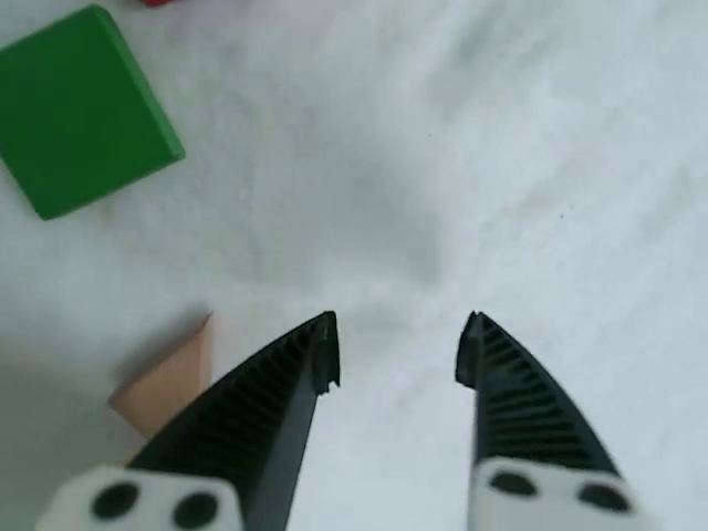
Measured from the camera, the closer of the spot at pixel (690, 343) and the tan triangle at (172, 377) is the tan triangle at (172, 377).
